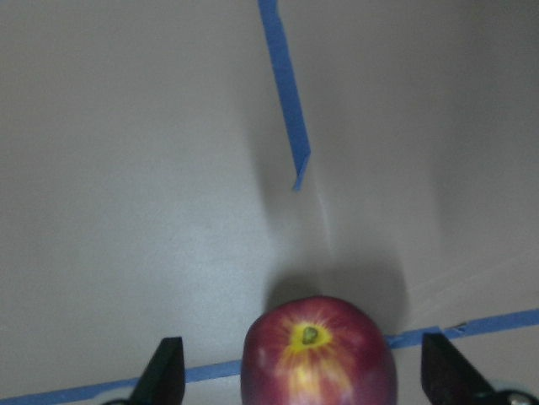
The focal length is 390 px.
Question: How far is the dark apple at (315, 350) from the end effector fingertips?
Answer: 2.4 centimeters

